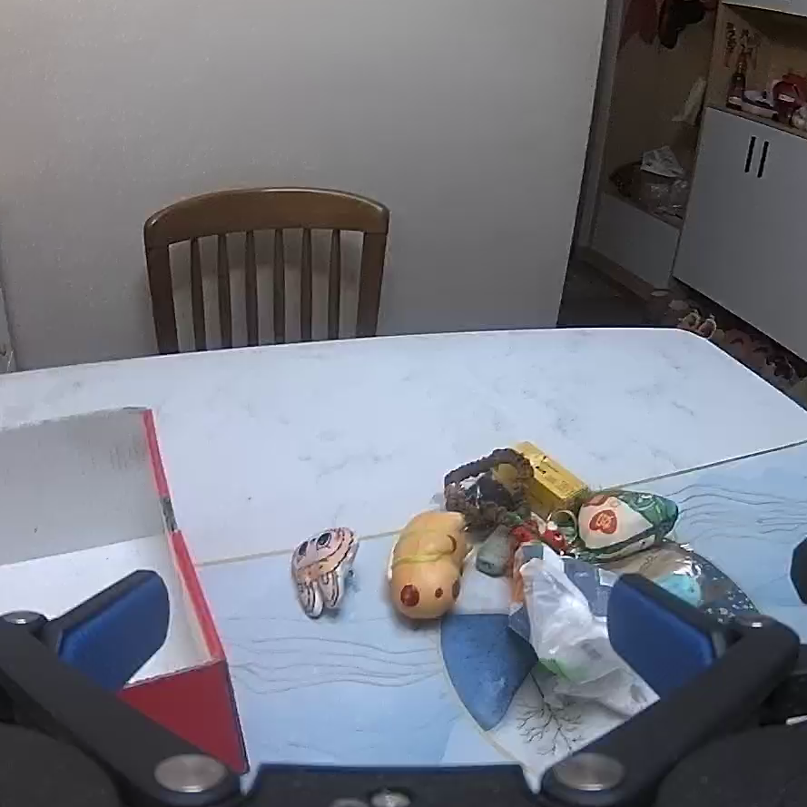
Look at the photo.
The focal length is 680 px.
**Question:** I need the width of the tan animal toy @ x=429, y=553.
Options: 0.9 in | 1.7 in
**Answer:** 1.7 in

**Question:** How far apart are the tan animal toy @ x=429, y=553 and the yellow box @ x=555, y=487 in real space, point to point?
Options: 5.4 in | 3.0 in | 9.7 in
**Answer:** 5.4 in

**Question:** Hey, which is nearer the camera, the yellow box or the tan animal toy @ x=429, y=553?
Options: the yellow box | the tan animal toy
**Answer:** the tan animal toy

